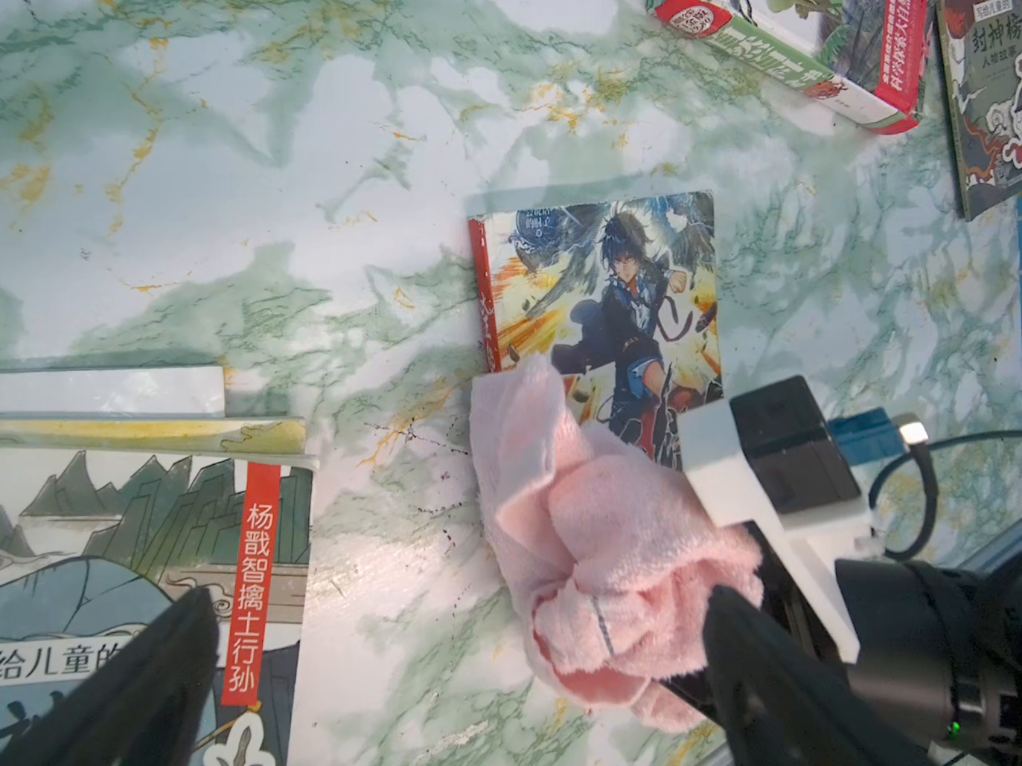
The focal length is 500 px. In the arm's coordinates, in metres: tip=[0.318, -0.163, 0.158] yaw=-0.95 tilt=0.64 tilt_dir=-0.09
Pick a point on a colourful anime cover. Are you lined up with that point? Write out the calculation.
Colourful anime cover: pixel (601, 300)
Spot straight below the gripper: (318, 461)
Error right in the picture ≈ 0.151 m
Error up in the picture ≈ 0.067 m
Picture right, in the arm's axes = (cos(yaw), sin(yaw)) = (cos(-0.95), sin(-0.95)) = (0.582, -0.813)
Picture up, in the arm's axes = (-sin(yaw), cos(yaw)) = (0.813, 0.582)
Move = error right × picture right + error up × picture up = 0.151 × (0.582, -0.813) + 0.067 × (0.813, 0.582) = (0.142, -0.084) m
Goal = tip + move = (0.318, -0.163) + (0.142, -0.084) = (0.460, -0.247) m
Distance to move = √(0.142² + (-0.084)²) = 0.165 m
Lined up (within 0.02 m)? 0.165 ≥ 0.02, so no
